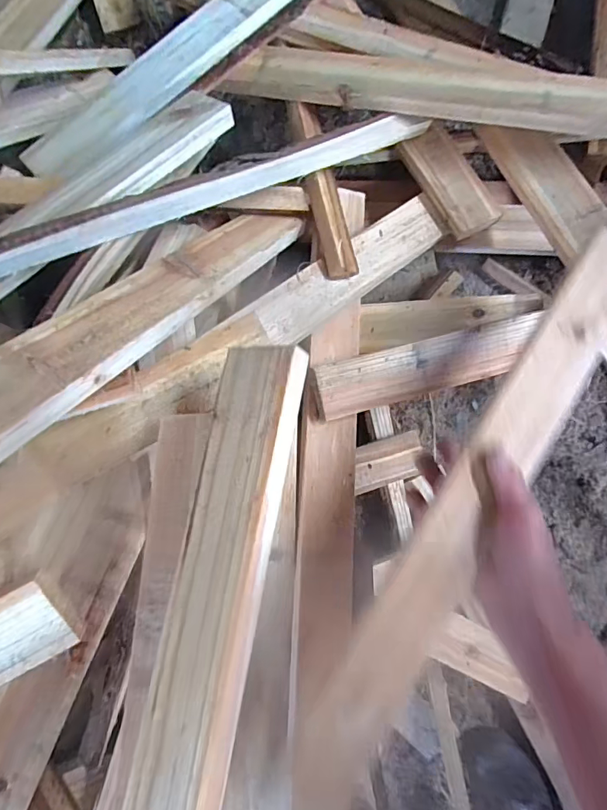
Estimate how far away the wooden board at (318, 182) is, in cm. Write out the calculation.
Edges: (298, 101), (342, 279)
Physical size: about 18.4 cm
Apparent size = sqrt((342 - 298)^2 + (279 - 101)^2) = 183 px
Focal length: about 460 px
Distance = focal length * physical size / apparent size = 460 * 18.4 / 183 = 46.3 cm
